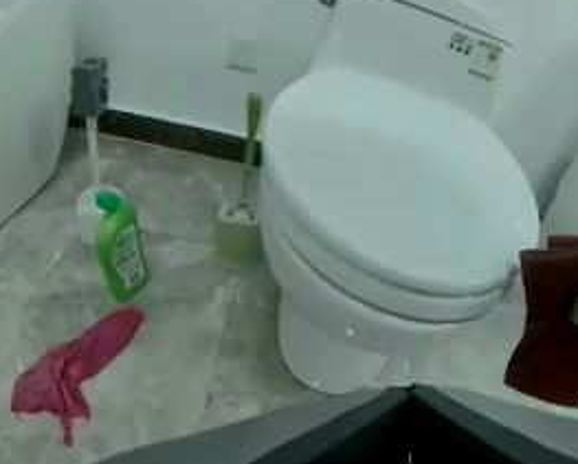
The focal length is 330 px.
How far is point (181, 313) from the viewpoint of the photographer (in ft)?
2.217

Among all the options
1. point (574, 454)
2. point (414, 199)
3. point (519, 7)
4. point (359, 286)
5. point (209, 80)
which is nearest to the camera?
point (574, 454)

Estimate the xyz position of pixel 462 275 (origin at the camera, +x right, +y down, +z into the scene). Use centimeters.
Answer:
(12.3, 3.4, 21.5)

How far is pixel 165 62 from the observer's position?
98.3 cm

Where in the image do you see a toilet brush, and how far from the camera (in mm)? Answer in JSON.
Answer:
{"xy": [245, 212], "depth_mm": 772}

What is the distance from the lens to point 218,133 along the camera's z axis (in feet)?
3.565

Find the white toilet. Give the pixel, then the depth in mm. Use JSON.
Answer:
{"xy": [385, 203], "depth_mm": 267}

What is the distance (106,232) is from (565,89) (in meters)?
1.273

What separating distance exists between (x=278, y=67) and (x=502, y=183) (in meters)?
0.783

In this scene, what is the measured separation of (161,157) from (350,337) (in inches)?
39.57

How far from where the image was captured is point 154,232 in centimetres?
84.0

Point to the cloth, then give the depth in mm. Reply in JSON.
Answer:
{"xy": [568, 311], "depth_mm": 187}

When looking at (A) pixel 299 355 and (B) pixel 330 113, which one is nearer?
(B) pixel 330 113

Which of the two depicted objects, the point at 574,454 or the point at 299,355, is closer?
the point at 574,454

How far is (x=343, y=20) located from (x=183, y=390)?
71.1 centimetres

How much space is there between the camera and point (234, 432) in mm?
86

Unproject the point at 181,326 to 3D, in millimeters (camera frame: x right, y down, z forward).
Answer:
(-210, 178, 654)

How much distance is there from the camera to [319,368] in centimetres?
55.3

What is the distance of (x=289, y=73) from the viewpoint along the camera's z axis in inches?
36.85

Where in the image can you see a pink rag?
(75, 368)

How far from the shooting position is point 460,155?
0.372m

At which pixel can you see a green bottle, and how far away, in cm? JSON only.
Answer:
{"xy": [117, 245], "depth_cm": 60.0}
